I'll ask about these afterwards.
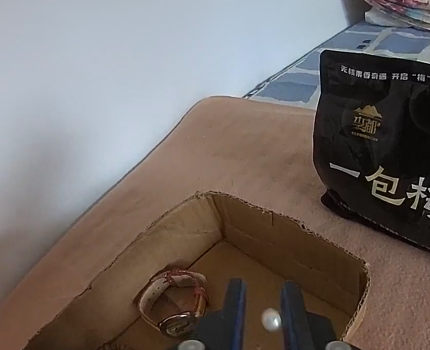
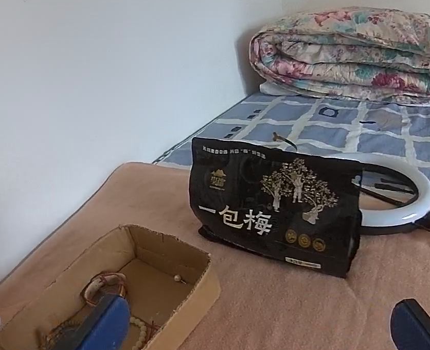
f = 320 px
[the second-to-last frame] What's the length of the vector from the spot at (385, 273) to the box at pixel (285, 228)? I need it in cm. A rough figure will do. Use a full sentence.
The box at pixel (285, 228) lies at a distance from the spot at (385, 273) of about 10 cm.
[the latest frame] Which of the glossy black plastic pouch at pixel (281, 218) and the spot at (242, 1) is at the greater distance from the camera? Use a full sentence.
Of the glossy black plastic pouch at pixel (281, 218) and the spot at (242, 1), the more remote from the camera is the spot at (242, 1).
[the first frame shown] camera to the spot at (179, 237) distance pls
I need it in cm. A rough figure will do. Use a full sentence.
The spot at (179, 237) lies at roughly 28 cm from the camera.
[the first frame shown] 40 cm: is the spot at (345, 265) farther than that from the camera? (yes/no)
No.
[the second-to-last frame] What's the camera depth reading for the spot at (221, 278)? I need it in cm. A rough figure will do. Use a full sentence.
The estimated depth of the spot at (221, 278) from the camera is 27 cm.
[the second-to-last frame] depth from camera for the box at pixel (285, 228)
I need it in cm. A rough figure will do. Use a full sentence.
Looking through the camera, the box at pixel (285, 228) is about 22 cm away.
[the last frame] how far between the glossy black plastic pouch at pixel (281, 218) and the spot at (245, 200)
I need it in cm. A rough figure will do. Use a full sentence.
The distance from the glossy black plastic pouch at pixel (281, 218) to the spot at (245, 200) is 5 cm.
